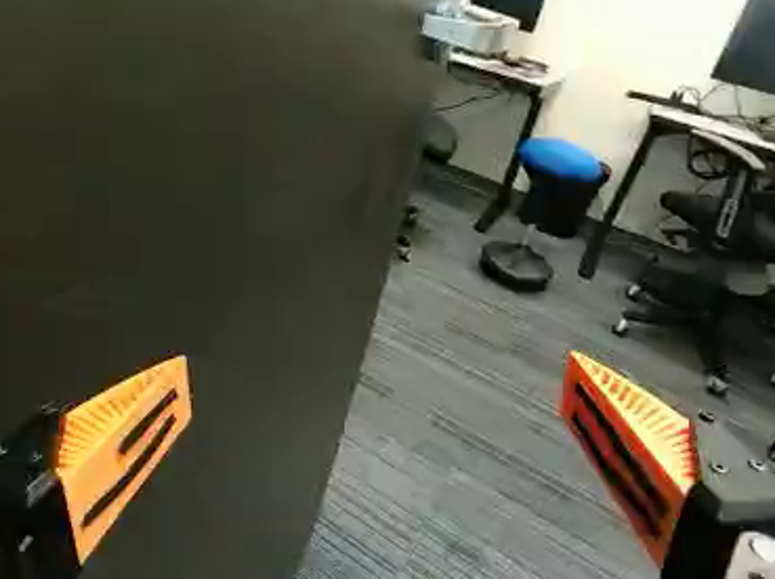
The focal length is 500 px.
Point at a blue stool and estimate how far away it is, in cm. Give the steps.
Position in the image: (566, 175)
Endpoints: (496, 282), (574, 145)
Apparent size = √((574 − 496)² + (282 − 145)²) = 158 px
Actual size ≈ 63.7 cm
Distance from the camera = focal length × actual size ÷ apparent size = 500 × 63.7 ÷ 158 = 201.6 cm
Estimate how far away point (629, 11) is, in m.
2.411
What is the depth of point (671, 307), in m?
2.215
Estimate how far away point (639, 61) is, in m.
2.464
